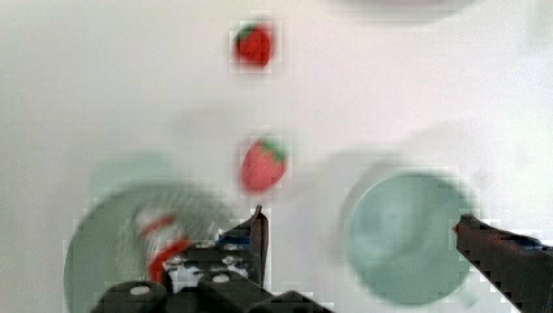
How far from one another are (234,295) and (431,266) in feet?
1.222

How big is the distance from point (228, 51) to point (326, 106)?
0.380ft

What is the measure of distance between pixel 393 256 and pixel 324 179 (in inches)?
4.22

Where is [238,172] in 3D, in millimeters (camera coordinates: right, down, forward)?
(-46, 21, 414)

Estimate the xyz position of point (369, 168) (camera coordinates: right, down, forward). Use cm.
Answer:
(9.0, 1.7, 41.8)

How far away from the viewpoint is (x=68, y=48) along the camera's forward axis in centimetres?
40.7

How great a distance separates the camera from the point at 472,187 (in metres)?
0.424

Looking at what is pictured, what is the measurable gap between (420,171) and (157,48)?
0.298 metres

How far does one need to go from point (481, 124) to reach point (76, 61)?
0.423 meters

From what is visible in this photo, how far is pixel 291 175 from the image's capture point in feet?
1.359

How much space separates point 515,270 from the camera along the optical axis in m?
0.131

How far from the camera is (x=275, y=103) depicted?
1.362 ft

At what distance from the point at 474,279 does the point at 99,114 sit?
42.1cm

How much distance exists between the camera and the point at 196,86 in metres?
0.411

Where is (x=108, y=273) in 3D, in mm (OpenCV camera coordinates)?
(-176, 122, 408)

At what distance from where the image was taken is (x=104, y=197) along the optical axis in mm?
411

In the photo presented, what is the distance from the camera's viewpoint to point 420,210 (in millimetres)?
420

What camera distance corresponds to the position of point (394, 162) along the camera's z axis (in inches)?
16.53
